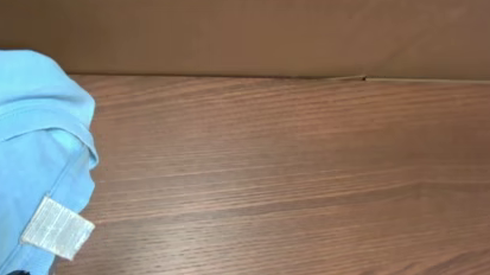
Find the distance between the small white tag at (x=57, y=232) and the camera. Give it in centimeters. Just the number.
23.1
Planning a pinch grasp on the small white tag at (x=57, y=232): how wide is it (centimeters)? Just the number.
2.6
